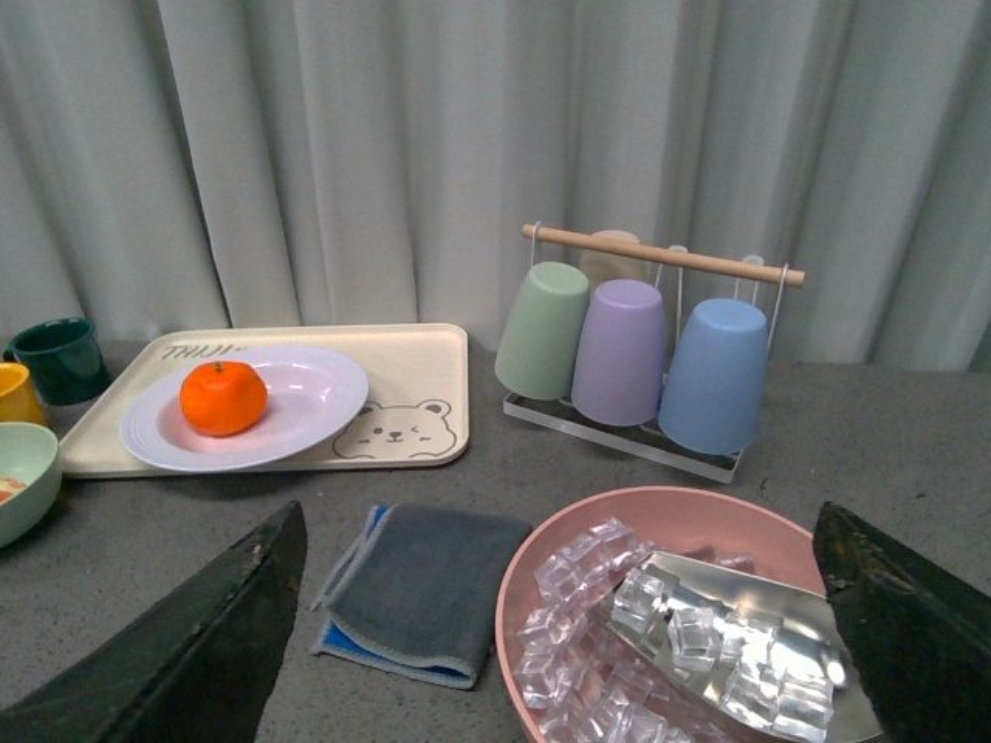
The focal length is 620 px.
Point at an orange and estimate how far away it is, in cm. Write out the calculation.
Position in the image: (225, 397)
Opposite edges: (220, 363), (226, 436)
Size in pixels = sqrt((226 - 220)**2 + (436 - 363)**2) = 73 px
Physical size ~ 6.7 cm
Distance = focal length * physical size / size in pixels = 620 * 6.7 / 73 = 56.9 cm
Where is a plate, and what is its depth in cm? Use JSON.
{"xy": [318, 406], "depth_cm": 62.6}
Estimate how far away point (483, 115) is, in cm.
61.5
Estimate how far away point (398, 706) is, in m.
0.361
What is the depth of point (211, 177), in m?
0.632
